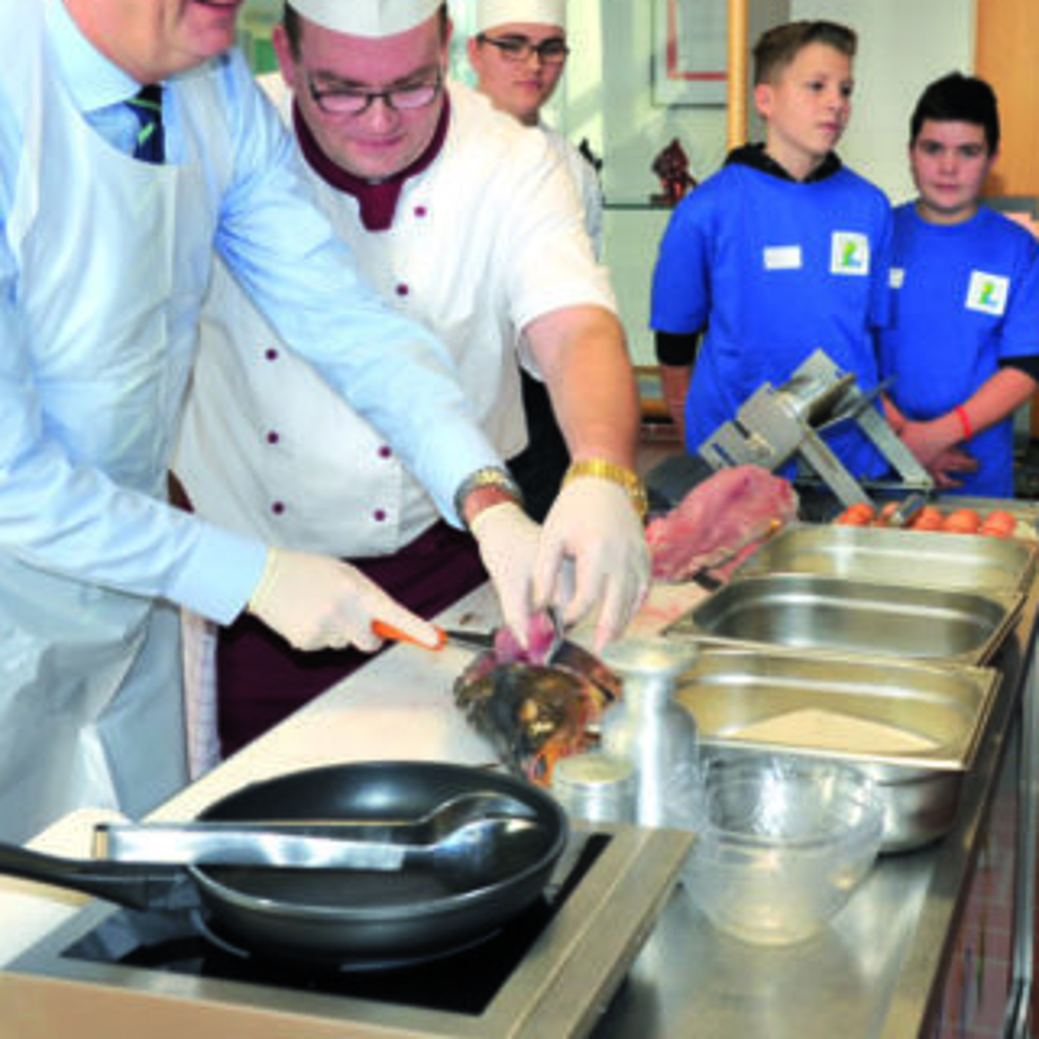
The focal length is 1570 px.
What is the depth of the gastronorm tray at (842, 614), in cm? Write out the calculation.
Endpoints: (701, 603), (1007, 630)
True span ≈ 34.0 cm
Apparent span = √((1007 − 701)² + (630 − 603)²) = 307 px
Depth = focal length × true span ÷ apparent span = 1570 × 34.0 ÷ 307 = 173.9 cm
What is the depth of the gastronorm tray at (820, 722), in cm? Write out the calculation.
Endpoints: (680, 696), (987, 725)
True span ≈ 28.4 cm
Apparent span = √((987 − 680)² + (725 − 696)²) = 308 px
Depth = focal length × true span ÷ apparent span = 1570 × 28.4 ÷ 308 = 144.8 cm
